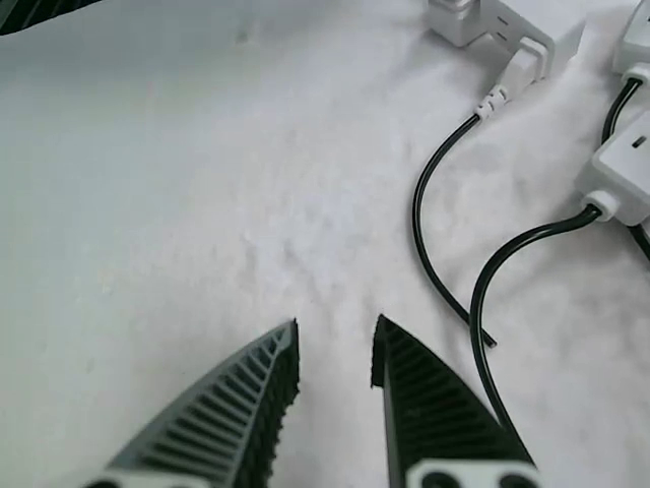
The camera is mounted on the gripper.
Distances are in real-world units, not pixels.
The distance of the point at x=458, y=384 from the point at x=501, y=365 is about 76mm.
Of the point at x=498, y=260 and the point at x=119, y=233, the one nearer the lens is the point at x=498, y=260.
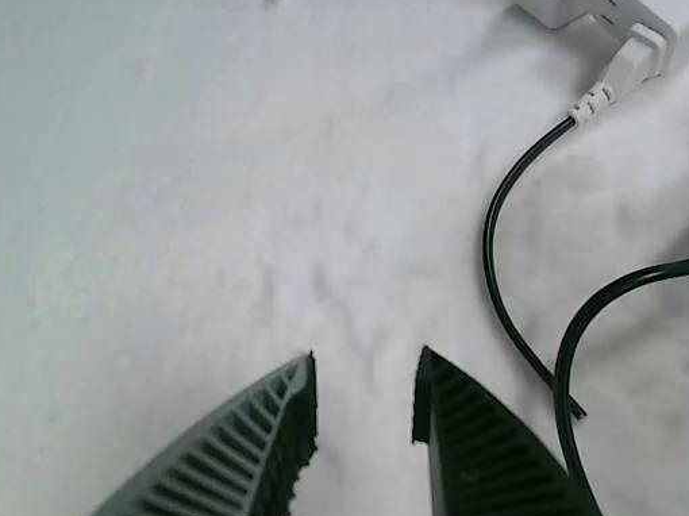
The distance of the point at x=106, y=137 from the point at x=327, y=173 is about 131mm.
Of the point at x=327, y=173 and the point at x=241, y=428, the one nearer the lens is the point at x=241, y=428.
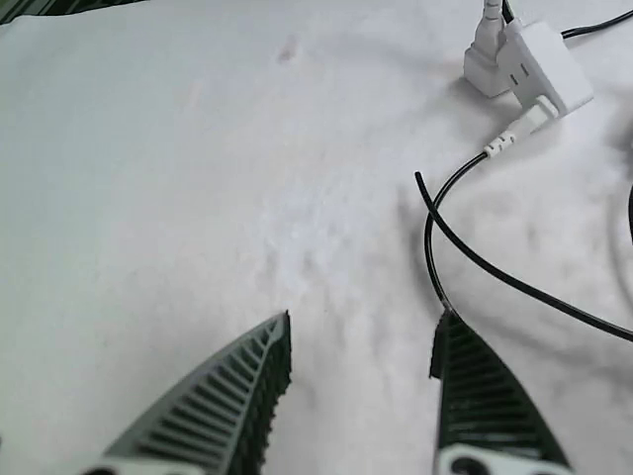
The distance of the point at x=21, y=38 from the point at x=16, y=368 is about 401mm.
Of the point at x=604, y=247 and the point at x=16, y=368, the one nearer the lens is the point at x=604, y=247.
